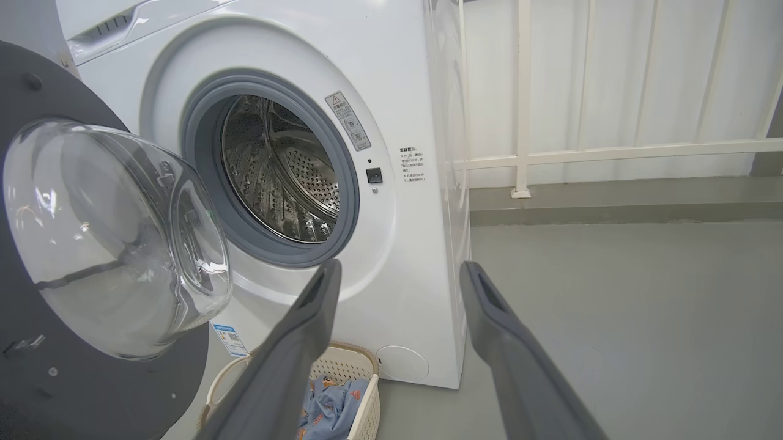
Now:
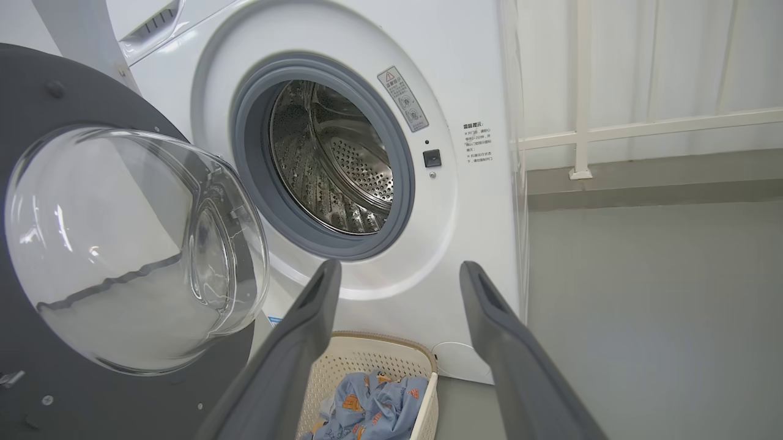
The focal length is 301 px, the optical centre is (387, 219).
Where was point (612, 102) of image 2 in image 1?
[549, 130]
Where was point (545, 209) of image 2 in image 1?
[486, 224]
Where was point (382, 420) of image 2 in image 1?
[323, 421]
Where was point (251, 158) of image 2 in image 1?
[201, 165]
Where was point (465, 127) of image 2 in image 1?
[401, 150]
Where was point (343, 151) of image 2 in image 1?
[298, 161]
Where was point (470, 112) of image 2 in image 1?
[405, 138]
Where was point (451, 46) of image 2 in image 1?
[389, 80]
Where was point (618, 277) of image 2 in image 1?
[548, 286]
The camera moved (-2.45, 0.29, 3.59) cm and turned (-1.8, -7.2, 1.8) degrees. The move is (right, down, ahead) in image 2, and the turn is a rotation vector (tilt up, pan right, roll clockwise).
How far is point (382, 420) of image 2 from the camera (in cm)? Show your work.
In image 1: (323, 421)
Lens distortion: small
Corrected for the turn = (323, 421) rotated by (1.8, 7.2, -1.8) degrees = (369, 406)
Disparity in y = 406 - 420 = -14 px
Pixels from centre = 406 - 219 = 187 px
Depth = (focal length × move down - pixels from centre × move ahead) / disparity = (301 × 0.29 - 187 × 3.59) / (-14) = (87.29 - 671.33) / (-14) = -584.04 / (-14) = 41.7 cm
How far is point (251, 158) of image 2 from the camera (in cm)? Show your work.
In image 1: (201, 165)
Lens distortion: small
Corrected for the turn = (201, 165) rotated by (1.8, 7.2, -1.8) degrees = (247, 164)
Disparity in y = 164 - 158 = 6 px, too small to triangulate
Depth by eye ≈ 51.3 cm
